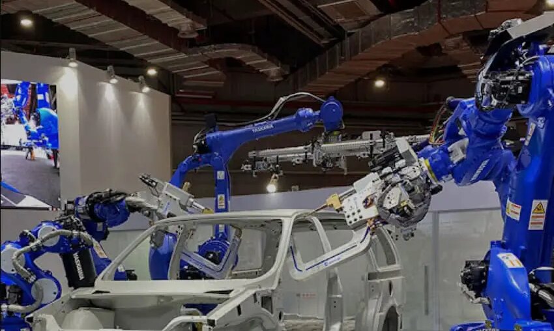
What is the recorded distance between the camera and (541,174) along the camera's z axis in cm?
331

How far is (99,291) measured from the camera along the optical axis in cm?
454

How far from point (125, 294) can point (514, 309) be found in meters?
2.46

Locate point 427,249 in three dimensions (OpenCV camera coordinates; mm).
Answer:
(1748, 970, 7523)

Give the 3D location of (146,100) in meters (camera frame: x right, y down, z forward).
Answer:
(-2.27, -1.14, 11.27)

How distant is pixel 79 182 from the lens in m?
9.56

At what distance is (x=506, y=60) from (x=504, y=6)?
4.28m

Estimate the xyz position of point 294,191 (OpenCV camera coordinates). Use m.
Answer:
(0.24, 0.36, 8.85)

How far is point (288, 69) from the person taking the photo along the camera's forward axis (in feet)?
37.2

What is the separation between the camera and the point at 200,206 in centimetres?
657

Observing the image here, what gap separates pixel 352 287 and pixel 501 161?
10.2ft

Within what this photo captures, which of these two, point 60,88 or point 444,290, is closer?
point 444,290

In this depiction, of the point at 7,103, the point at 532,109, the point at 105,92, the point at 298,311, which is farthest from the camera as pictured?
the point at 105,92

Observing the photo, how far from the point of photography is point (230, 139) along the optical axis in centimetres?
706

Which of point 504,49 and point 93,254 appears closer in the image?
point 504,49

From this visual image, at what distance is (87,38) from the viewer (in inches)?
490

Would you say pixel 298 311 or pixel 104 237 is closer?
pixel 298 311

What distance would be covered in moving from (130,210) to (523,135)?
12.5 ft

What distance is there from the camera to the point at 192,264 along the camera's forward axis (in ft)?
18.7

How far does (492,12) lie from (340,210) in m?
4.40

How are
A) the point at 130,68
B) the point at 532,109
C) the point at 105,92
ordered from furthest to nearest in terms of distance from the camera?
the point at 130,68 > the point at 105,92 > the point at 532,109

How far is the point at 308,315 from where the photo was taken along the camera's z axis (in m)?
5.61

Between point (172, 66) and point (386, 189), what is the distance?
7360 mm
